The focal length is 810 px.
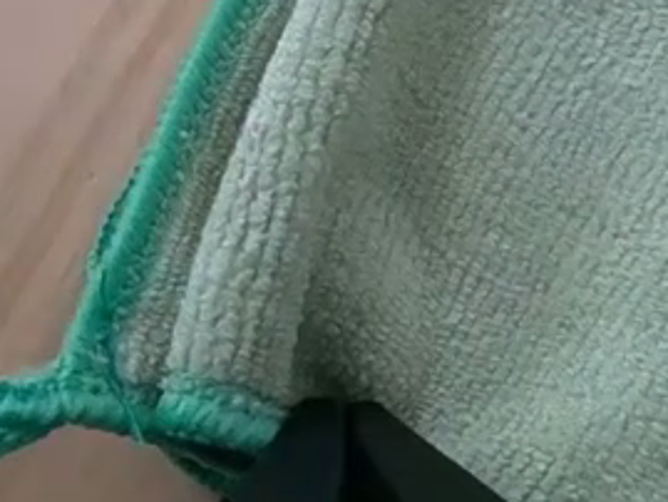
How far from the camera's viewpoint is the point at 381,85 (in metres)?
0.110

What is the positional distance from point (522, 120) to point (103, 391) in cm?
6.9

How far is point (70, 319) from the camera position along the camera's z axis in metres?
0.104

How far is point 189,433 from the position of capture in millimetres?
95

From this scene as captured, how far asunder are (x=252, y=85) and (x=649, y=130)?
58mm

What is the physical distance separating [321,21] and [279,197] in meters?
0.024

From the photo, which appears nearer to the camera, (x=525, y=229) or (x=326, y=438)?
(x=326, y=438)

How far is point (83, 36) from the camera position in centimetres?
10.9

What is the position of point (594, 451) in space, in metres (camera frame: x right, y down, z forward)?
(0.034, 0.027, 0.108)

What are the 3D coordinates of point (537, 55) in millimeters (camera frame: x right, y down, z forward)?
(29, -28, 119)

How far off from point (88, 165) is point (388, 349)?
0.047 m

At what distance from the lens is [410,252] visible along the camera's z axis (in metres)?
0.110

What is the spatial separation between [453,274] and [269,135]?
0.032 metres

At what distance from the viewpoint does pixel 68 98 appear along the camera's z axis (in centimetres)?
10.8

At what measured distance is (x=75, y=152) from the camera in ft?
0.351

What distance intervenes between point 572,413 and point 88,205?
0.232 ft

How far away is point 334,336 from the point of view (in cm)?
10.5

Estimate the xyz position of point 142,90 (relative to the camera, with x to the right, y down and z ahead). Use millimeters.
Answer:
(-26, -22, 110)

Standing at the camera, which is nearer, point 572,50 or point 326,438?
point 326,438

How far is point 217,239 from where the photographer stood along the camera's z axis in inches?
3.93
